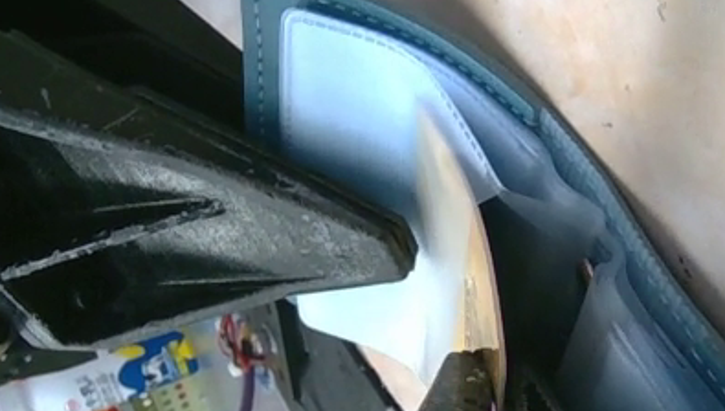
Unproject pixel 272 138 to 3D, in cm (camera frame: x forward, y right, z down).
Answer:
(15.4, -1.6, -1.2)

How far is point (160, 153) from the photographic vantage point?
0.484 ft

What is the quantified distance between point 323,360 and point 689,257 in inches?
8.89

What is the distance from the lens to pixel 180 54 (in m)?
0.164

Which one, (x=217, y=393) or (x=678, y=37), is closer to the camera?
(x=678, y=37)

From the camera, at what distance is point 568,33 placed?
0.355ft

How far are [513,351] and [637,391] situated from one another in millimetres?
33

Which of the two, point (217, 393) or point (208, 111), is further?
point (217, 393)

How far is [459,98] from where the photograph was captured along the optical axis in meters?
0.128

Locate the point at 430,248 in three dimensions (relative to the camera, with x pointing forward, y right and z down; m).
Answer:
(0.150, 0.013, 0.008)

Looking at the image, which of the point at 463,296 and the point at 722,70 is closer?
the point at 722,70

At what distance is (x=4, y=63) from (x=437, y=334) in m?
0.090

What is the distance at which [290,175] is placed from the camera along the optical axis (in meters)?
0.150

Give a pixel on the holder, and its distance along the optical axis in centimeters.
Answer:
(659, 362), 9.9 centimeters

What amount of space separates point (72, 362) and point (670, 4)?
1.142ft

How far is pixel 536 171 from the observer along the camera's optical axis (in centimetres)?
11.8

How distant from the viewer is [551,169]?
117 mm

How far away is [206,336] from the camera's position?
2.226ft
